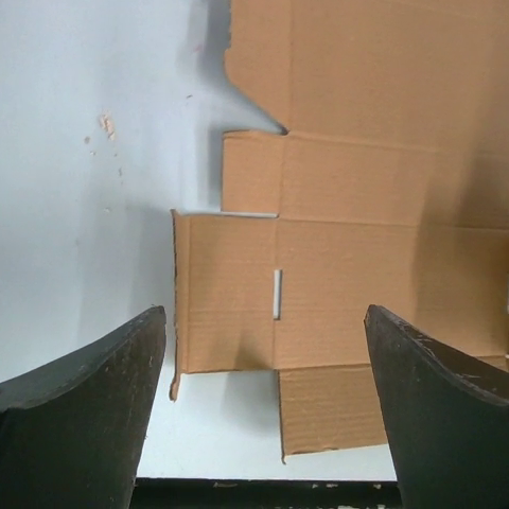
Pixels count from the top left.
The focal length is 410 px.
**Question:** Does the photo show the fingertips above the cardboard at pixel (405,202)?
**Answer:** No.

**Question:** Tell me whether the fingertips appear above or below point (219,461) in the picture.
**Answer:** Above.

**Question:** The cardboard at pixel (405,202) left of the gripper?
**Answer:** no

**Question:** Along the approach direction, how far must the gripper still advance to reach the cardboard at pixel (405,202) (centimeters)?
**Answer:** About 10.8cm.

